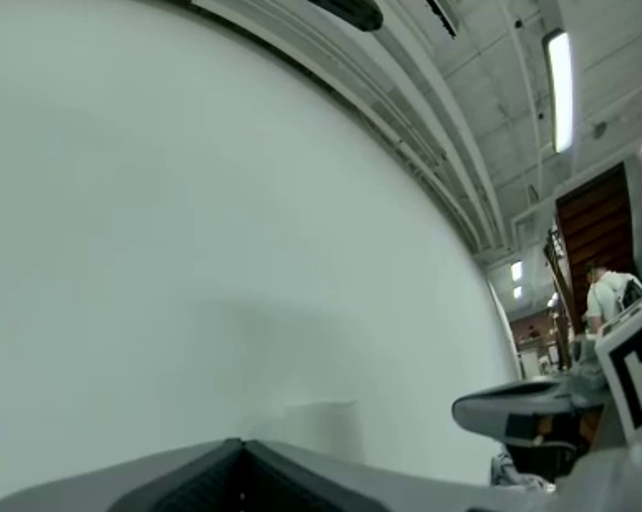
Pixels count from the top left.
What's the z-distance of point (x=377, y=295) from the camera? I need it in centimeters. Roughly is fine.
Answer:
Point (x=377, y=295) sits about 48 cm away.
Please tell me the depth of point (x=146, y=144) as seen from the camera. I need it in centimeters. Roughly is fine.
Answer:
About 24 cm.
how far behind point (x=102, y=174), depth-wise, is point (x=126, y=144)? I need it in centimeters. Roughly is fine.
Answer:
By about 4 cm.
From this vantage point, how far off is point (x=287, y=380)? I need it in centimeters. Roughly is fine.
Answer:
Looks like 24 cm.
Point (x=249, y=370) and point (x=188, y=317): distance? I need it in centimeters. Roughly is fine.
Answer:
Roughly 8 cm.
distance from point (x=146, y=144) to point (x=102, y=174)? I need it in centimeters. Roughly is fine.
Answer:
Straight line: 8 cm.
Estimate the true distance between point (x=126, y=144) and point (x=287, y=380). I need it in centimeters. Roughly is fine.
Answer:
roughly 32 cm
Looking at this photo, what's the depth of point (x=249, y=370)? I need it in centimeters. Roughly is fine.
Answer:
Roughly 21 cm from the viewpoint.
